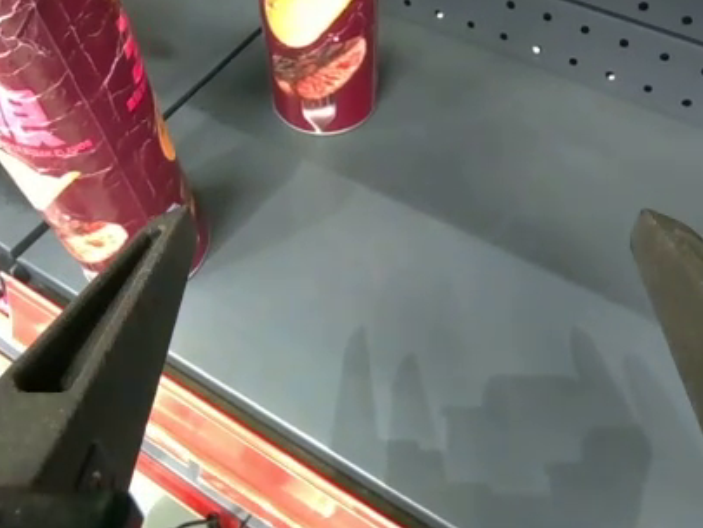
Distance of the point at (216, 431) relative to the point at (370, 405) in centimetres? Number only.
7.0
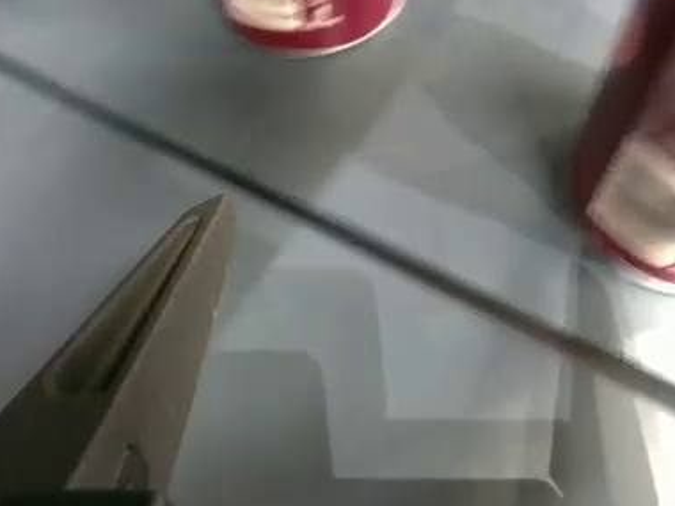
Distance of the point at (93, 226) relative to the point at (468, 293) in centimetres? Number only.
11.2
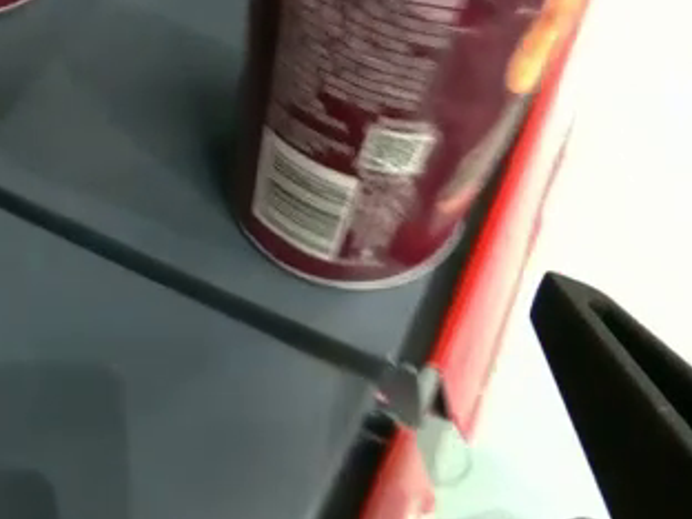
Distance of the point at (296, 92) relative to the point at (362, 384) in centimetres? Number only.
7.5
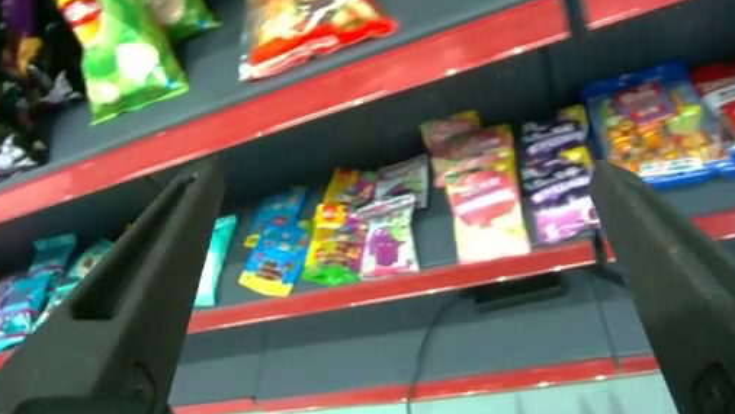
Distance of the point at (452, 404) relative to the point at (451, 86) in centimetres? Number only.
72.2
